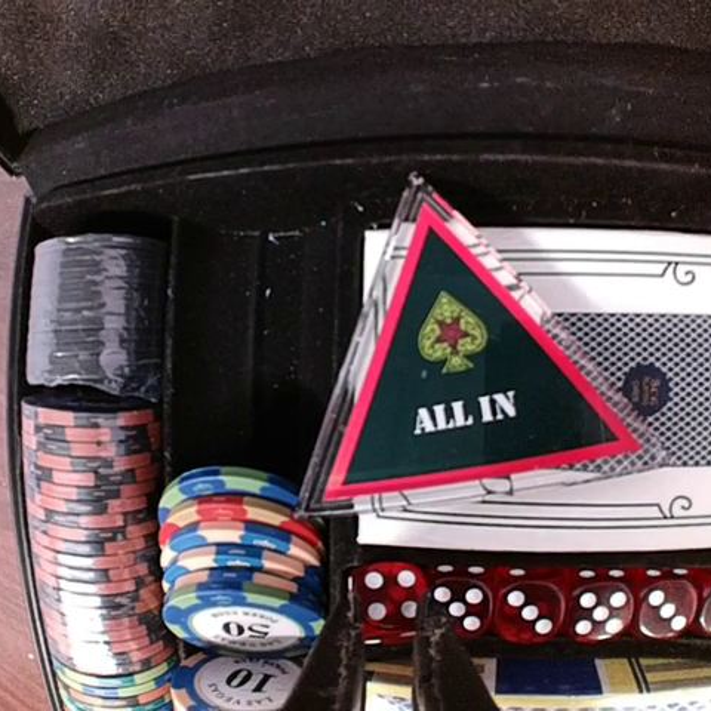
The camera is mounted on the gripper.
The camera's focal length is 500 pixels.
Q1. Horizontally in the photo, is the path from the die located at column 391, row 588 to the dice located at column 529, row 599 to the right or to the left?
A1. right

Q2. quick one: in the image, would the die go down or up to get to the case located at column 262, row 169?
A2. up

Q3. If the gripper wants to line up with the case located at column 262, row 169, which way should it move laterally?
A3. left

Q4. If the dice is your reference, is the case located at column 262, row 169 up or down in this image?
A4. up

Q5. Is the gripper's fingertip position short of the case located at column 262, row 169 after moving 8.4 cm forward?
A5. no

